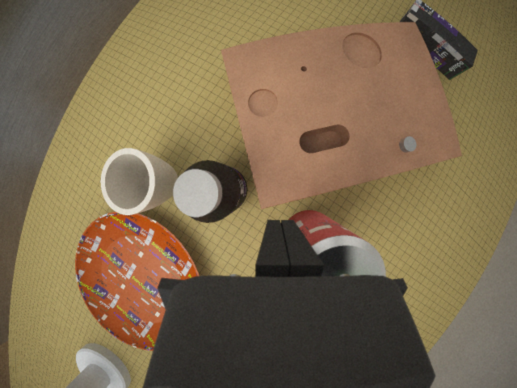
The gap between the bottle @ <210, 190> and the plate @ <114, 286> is 4 cm.
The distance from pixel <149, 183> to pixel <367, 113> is 22 cm.
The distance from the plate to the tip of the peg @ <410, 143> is 1 cm.
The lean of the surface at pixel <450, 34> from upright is 90°.
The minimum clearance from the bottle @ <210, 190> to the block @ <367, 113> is 1 cm.
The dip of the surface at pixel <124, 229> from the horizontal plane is 27°.
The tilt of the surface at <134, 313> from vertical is 90°.
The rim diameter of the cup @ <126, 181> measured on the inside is 4 cm.
